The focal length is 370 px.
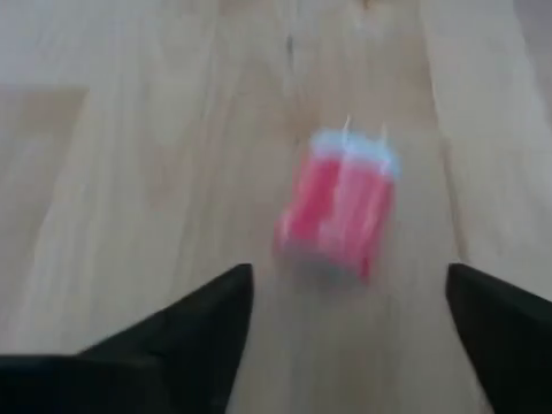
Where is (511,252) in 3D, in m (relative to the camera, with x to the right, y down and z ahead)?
(0.080, 0.015, 0.119)

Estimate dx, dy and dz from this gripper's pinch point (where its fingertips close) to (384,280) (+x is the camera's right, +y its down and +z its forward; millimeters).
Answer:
(14, 3, 9)

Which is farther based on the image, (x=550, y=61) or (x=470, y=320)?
(x=550, y=61)

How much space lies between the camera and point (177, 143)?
0.464ft

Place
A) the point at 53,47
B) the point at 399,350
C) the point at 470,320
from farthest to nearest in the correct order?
the point at 53,47 > the point at 399,350 > the point at 470,320

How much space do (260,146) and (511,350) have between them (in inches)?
3.98

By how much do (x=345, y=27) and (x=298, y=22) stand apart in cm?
2.1

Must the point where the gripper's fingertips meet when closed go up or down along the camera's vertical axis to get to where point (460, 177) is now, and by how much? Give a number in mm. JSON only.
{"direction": "up", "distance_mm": 31}

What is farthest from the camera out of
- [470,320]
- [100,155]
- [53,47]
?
[53,47]

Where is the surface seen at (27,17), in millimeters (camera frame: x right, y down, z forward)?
(-106, -81, 170)

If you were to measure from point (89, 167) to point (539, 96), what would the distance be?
0.18 meters

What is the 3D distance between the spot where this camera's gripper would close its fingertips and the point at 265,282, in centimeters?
2.7

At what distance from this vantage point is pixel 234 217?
0.13 m

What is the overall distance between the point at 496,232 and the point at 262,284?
0.08m

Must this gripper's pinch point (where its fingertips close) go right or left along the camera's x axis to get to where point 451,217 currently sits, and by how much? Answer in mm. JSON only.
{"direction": "right", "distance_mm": 40}

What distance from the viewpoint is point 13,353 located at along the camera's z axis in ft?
0.37

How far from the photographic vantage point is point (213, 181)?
134 mm

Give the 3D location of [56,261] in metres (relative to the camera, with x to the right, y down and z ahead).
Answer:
(-0.069, 0.017, 0.124)

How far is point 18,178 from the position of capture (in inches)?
5.39

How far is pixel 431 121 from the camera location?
14.2 centimetres

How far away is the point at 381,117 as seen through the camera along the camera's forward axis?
14.4cm

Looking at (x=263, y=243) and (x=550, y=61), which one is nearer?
(x=263, y=243)

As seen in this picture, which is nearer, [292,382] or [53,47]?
[292,382]

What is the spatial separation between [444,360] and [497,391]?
0.03m

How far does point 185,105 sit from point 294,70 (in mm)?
46

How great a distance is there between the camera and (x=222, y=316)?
3.23 inches

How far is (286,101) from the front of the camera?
0.486 ft
